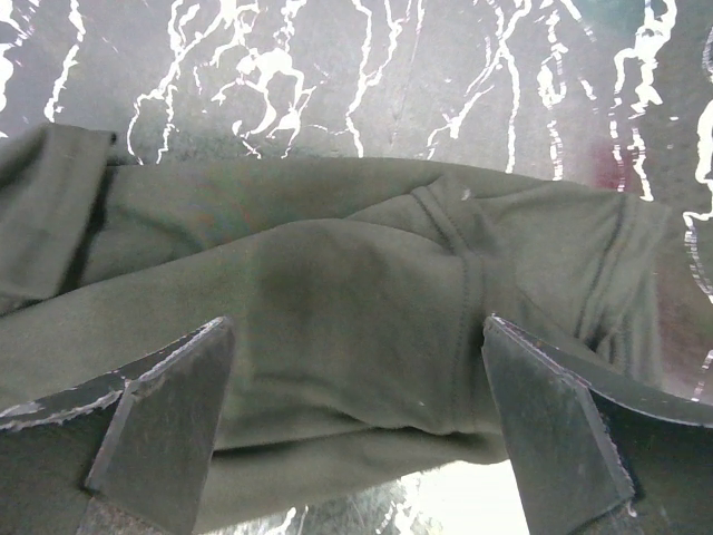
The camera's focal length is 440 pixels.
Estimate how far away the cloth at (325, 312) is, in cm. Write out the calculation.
Actual span ≈ 14.5 cm
Edges: (307, 503), (341, 158)
Span in the image = √((341 - 307)² + (503 - 158)²) = 347 px
Distance from the camera = focal length × actual span / span in the image = 440 × 14.5 / 347 = 18.4 cm
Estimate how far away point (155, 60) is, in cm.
19.7
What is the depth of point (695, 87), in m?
0.229
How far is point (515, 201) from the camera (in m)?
0.195
